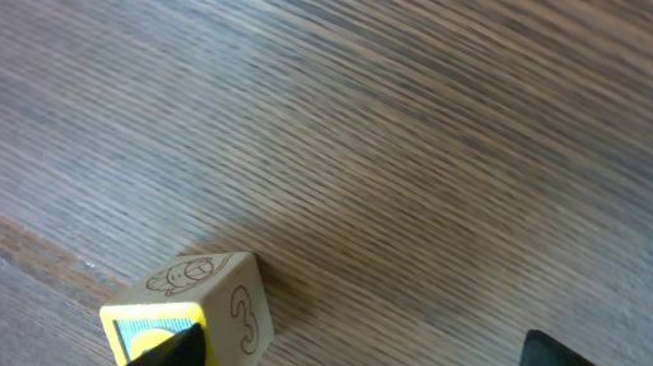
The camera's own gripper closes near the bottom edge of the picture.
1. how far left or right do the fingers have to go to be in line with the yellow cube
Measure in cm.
3.8 to the left
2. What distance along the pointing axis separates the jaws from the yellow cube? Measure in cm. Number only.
0.9
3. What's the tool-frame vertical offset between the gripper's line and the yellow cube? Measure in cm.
0.9 up
